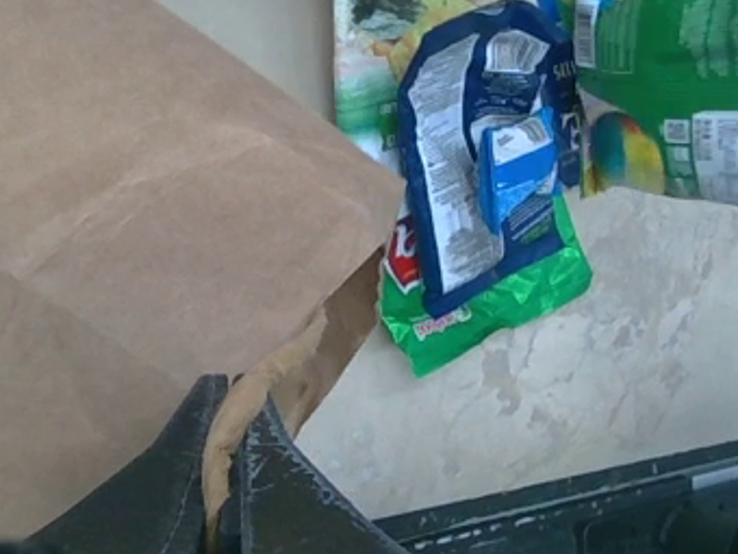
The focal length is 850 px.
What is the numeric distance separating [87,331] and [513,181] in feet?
1.330

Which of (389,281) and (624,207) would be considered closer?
(389,281)

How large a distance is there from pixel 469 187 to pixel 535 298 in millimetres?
106

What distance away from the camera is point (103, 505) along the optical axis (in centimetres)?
8.6

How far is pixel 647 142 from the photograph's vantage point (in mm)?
469

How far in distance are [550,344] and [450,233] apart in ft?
0.471

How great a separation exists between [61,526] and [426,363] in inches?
17.79

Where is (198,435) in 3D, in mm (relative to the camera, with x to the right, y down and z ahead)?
(-22, 20, 108)

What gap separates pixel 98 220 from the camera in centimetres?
14.5

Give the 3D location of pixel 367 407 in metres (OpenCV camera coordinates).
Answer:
(-0.002, 0.082, 0.540)

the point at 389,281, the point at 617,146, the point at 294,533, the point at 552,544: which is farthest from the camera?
the point at 552,544

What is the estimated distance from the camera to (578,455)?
640 mm

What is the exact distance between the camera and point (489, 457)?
0.594 meters

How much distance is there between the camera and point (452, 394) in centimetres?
57.7

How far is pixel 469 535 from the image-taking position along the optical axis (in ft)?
1.899

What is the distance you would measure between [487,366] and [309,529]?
52.1cm

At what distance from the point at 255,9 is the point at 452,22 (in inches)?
4.74

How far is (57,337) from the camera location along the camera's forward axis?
0.450 feet

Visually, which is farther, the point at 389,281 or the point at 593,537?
the point at 593,537

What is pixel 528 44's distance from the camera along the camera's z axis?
1.716 ft

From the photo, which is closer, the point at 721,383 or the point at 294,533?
the point at 294,533

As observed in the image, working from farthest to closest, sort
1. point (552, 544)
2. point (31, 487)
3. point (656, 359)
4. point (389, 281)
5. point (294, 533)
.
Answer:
1. point (656, 359)
2. point (552, 544)
3. point (389, 281)
4. point (31, 487)
5. point (294, 533)

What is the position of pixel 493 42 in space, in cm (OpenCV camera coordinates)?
(7.5, -14.2, 51.6)
